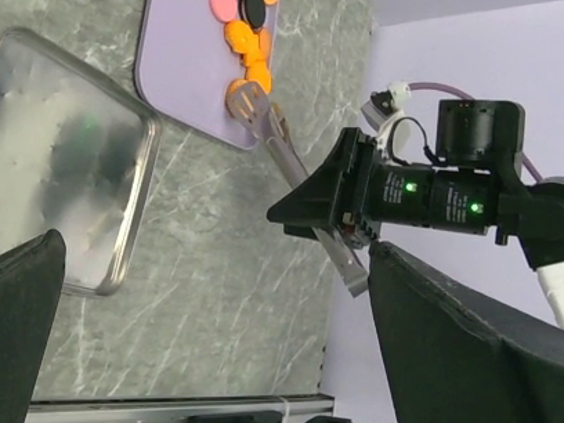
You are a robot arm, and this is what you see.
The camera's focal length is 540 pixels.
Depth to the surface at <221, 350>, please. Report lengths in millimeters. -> It's 658 millimeters away.
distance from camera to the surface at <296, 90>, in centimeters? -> Looks like 78.4 centimeters.
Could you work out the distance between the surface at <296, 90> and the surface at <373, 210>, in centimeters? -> Somewhere around 32.2 centimeters.
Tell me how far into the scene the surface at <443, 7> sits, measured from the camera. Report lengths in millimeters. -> Looks like 1002 millimeters.
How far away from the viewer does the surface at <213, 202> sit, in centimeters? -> The camera is 62.8 centimeters from the surface at <213, 202>.
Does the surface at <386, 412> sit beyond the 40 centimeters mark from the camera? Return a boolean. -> true
